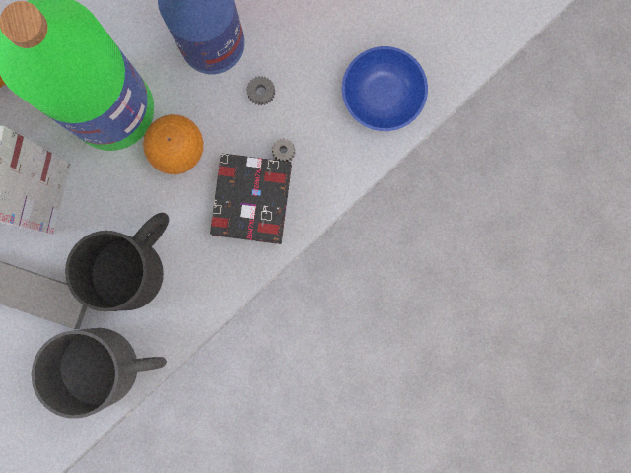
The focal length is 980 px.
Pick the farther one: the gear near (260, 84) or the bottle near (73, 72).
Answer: the gear
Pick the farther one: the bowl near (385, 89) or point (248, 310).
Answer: point (248, 310)
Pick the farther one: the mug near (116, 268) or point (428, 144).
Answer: point (428, 144)
